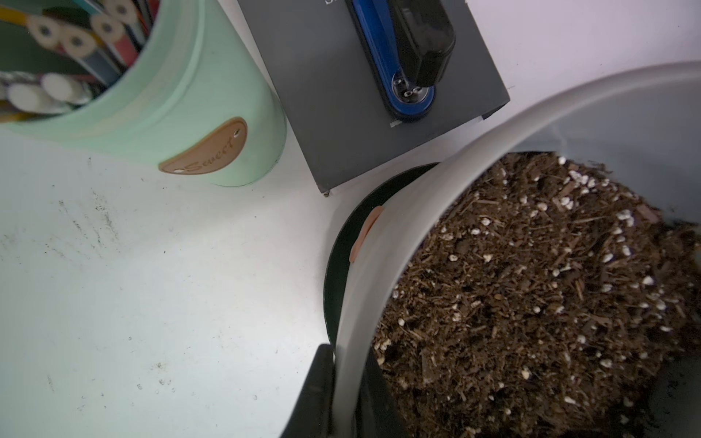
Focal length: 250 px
pixel of the mint-green cup:
[182, 94]
flat dark-grey box position in the image:
[322, 113]
the spot at [149, 122] or the spot at [107, 179] farther away:
The spot at [107, 179].
distance from camera to the spot at [115, 318]:
9.4 inches.
